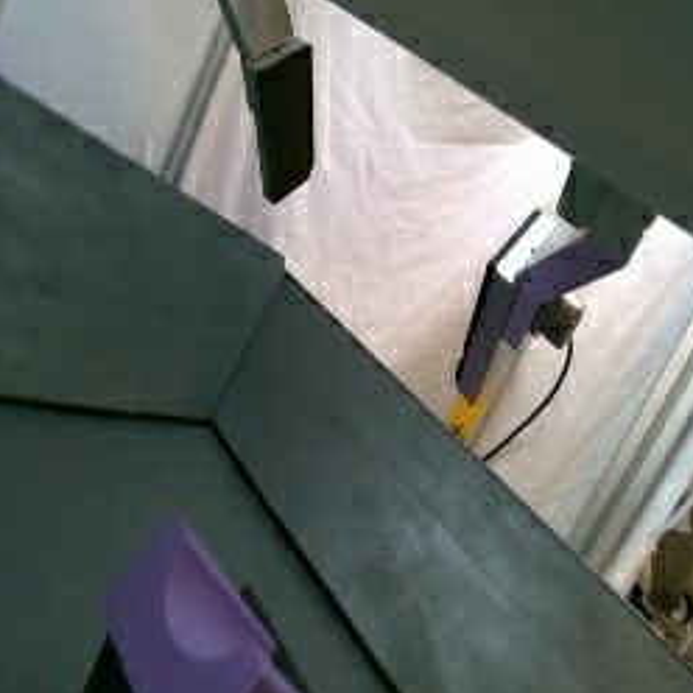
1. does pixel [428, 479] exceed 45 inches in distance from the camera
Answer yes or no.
No
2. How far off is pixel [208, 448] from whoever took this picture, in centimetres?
48.7 centimetres
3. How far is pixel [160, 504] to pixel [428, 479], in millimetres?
270 millimetres
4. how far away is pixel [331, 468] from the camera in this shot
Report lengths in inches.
19.0 inches
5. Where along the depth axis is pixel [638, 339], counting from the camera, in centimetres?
51.8 centimetres
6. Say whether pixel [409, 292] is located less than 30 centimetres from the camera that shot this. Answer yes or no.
No
